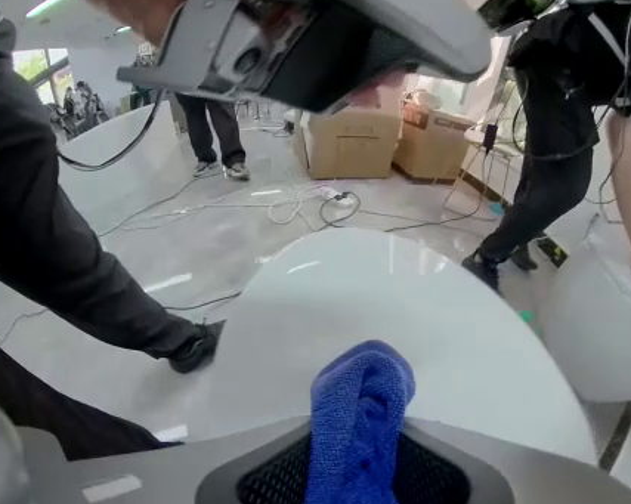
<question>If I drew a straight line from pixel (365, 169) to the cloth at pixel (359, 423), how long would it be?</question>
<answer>It comes to 1.72 meters.</answer>
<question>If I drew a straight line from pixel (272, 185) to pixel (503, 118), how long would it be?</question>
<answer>It comes to 2.23 meters.</answer>
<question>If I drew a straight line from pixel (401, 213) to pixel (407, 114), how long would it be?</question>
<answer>It comes to 0.88 meters.</answer>
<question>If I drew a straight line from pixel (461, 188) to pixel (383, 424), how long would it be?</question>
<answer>It comes to 2.16 meters.</answer>
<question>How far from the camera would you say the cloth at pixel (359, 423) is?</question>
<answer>It's roughly 0.07 meters from the lens.</answer>
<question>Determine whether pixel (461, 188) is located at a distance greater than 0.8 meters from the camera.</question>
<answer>Yes</answer>
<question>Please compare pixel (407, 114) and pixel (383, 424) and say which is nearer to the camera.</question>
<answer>It looks like pixel (383, 424) is nearer.</answer>
